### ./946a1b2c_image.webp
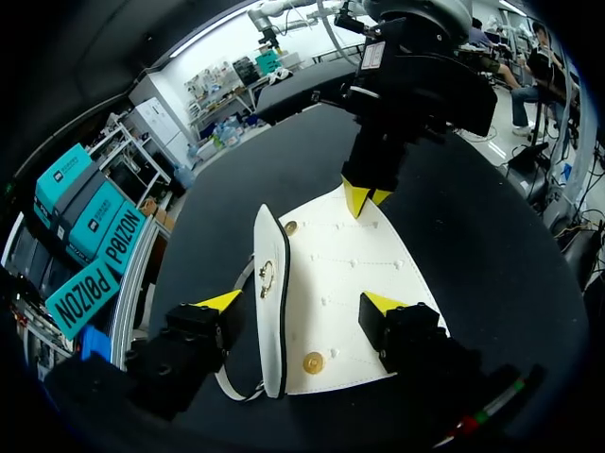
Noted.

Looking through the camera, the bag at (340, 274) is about 6.8 inches away.
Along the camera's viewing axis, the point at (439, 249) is 7.2 inches out.
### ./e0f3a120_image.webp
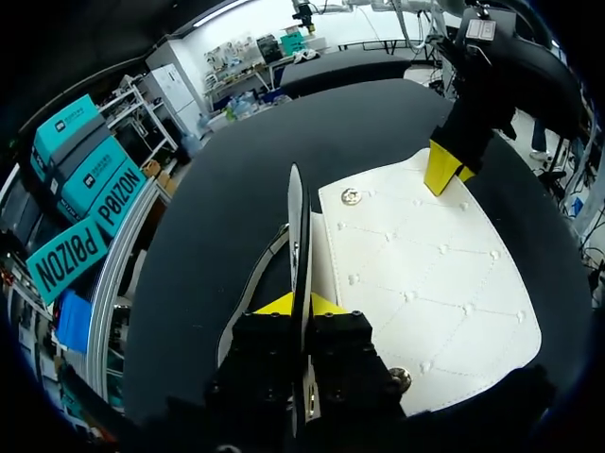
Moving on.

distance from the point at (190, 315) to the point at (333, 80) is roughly 41.6 inches
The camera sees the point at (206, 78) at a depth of 146.8 inches.
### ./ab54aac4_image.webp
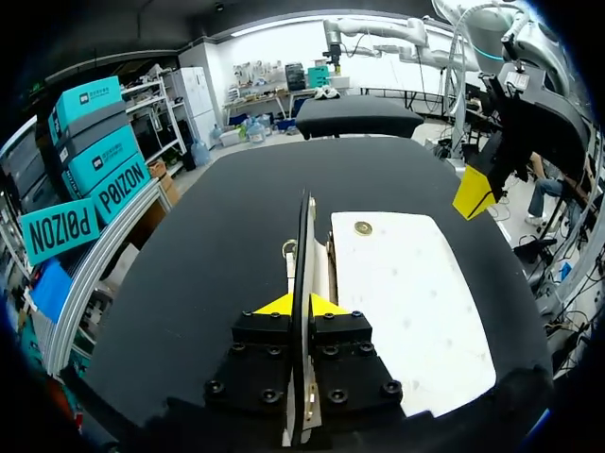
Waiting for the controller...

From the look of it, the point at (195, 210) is 16.3 inches from the camera.
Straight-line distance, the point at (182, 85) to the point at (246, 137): 76.9 inches.
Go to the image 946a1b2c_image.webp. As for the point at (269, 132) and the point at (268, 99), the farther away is the point at (268, 99).
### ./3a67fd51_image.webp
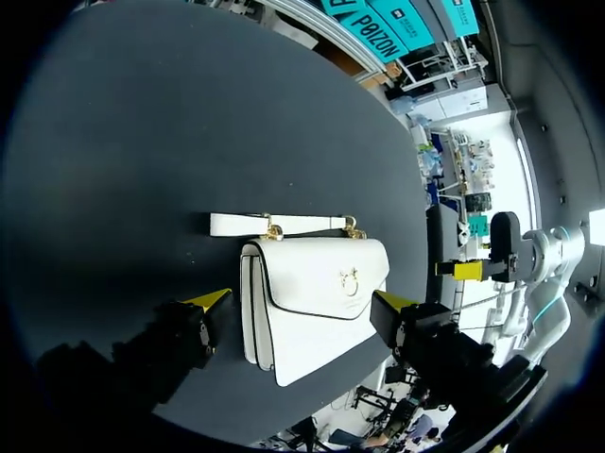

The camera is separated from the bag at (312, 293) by 7.1 inches.
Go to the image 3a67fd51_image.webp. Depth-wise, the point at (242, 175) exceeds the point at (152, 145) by 2.5 inches.
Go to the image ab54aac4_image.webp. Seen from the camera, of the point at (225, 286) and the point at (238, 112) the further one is the point at (238, 112).
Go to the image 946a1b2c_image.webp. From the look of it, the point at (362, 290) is 5.9 inches from the camera.
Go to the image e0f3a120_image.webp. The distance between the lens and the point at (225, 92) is 153.5 inches.
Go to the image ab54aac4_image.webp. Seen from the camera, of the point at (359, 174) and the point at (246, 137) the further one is the point at (246, 137).
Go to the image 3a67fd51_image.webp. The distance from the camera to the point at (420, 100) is 112.2 inches.
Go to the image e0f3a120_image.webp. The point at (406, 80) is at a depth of 17.9 inches.
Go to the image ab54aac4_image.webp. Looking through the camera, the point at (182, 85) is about 111.2 inches away.
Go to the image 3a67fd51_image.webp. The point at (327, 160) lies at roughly 11.5 inches from the camera.
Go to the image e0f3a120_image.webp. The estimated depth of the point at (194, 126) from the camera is 142.8 inches.
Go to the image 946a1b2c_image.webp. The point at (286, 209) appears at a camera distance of 12.8 inches.
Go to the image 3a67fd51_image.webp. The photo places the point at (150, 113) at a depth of 5.3 inches.
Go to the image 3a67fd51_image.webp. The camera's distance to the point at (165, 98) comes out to 5.6 inches.
